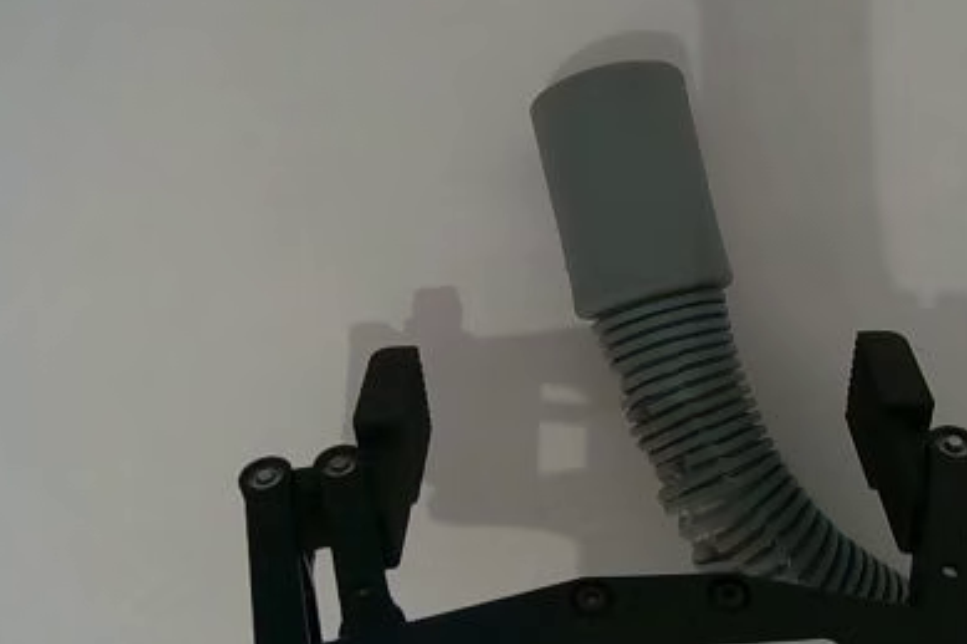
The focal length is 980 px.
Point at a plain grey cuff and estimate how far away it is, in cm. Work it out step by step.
Location: (625, 195)
Opposite edges: (599, 65), (654, 297)
Apparent size = sqrt((654 - 599)^2 + (297 - 65)^2) = 238 px
Real size: about 3.7 cm
Depth = focal length * real size / apparent size = 980 * 3.7 / 238 = 15.2 cm
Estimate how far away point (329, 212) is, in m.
0.169
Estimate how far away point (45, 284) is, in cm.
17.2
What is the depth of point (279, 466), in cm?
14.7
